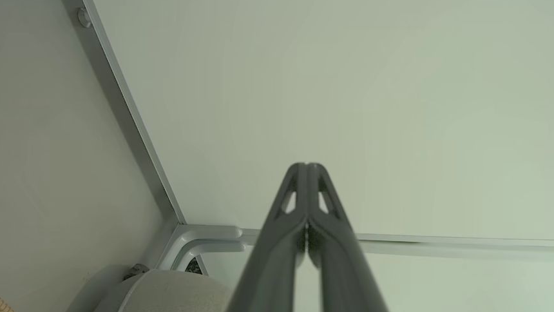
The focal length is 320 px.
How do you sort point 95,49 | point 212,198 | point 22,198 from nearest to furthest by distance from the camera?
point 22,198, point 95,49, point 212,198

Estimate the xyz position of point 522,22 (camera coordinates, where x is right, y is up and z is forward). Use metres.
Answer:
(0.379, 0.208, 0.455)

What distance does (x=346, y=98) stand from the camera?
1.956 feet

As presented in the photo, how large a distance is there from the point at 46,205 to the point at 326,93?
0.51m

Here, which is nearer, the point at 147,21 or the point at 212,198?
the point at 147,21

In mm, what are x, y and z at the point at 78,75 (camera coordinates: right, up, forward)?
(-348, 142, 571)

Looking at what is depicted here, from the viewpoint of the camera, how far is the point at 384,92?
1.883 ft

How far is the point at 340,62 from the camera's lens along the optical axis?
55.6 cm

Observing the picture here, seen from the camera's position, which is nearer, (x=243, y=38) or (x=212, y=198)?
(x=243, y=38)

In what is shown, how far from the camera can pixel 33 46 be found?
478 mm

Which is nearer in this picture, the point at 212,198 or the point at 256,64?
the point at 256,64

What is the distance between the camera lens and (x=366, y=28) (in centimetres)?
51.1

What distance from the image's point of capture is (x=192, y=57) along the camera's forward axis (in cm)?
59.6

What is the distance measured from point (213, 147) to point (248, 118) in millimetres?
117

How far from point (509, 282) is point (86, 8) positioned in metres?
1.17

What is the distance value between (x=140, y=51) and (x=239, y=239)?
53.4cm

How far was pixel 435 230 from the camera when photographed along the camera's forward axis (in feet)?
2.51

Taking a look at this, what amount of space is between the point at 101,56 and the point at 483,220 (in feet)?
2.96

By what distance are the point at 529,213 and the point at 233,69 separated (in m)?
0.73

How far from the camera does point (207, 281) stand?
0.62m

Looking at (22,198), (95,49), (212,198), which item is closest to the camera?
(22,198)

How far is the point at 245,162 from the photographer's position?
73.0cm

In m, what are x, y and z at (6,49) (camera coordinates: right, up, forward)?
(-0.368, 0.145, 0.439)
